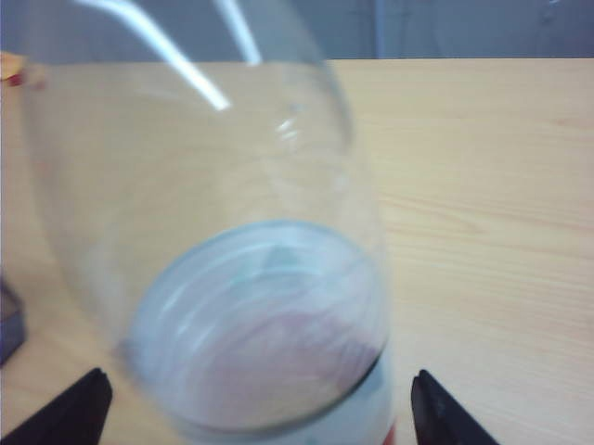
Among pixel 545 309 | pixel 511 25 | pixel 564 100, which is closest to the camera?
pixel 545 309

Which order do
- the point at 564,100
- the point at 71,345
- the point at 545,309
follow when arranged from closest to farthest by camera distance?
the point at 545,309 < the point at 71,345 < the point at 564,100

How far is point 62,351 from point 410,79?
1.596 feet

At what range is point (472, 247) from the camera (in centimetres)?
29.0

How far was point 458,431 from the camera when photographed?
0.079 m

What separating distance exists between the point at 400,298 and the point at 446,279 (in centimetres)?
3.4

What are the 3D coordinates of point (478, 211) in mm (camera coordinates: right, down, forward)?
(133, -7, 319)

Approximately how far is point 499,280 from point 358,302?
89 millimetres

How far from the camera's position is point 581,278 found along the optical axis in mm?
256

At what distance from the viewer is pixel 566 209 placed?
0.308m

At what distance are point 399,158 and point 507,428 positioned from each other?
0.837 ft

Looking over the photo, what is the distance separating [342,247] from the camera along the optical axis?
0.301 m

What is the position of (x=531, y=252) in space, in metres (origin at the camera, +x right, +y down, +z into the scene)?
(0.150, 0.021, 0.279)

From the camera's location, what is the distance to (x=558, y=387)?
206 millimetres

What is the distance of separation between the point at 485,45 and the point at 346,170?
1491 millimetres

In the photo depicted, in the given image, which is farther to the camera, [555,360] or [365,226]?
[365,226]

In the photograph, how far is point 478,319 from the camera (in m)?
0.243

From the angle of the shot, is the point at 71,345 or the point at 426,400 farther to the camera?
the point at 71,345

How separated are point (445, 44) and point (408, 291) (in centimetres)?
163.7

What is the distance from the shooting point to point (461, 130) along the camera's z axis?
424 millimetres

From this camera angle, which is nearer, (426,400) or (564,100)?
(426,400)

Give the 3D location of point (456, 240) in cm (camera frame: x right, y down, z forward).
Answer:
(10.8, 1.4, 29.7)

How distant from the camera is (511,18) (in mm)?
1501
